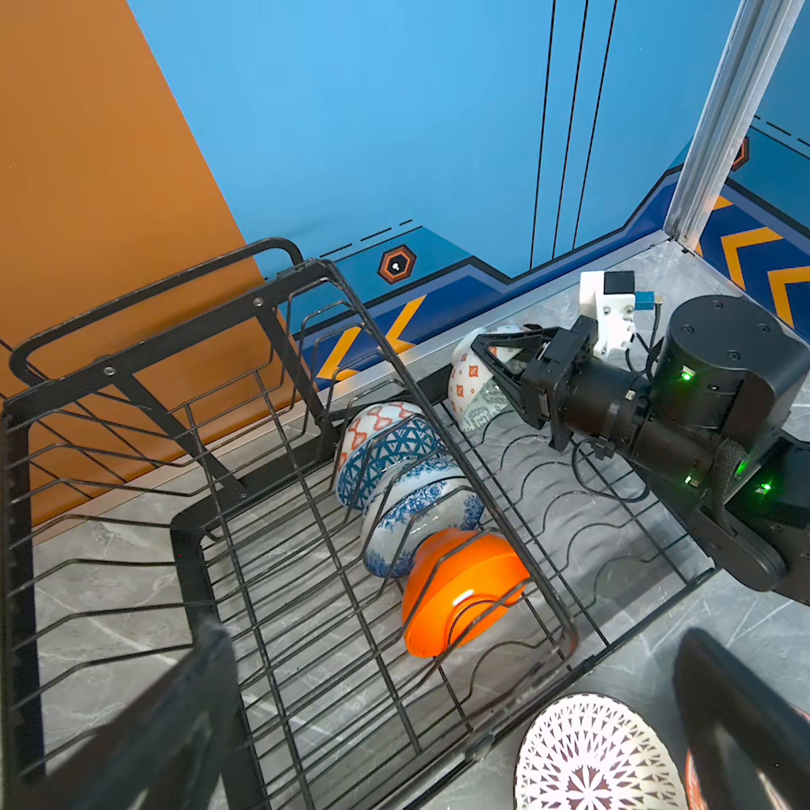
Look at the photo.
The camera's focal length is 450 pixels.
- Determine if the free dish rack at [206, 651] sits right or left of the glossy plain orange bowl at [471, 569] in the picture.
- Left.
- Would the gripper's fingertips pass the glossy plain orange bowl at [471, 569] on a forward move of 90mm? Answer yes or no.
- No.
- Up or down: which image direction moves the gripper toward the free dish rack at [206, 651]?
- Up.
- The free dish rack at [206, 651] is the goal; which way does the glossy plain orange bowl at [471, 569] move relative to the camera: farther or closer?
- Closer.
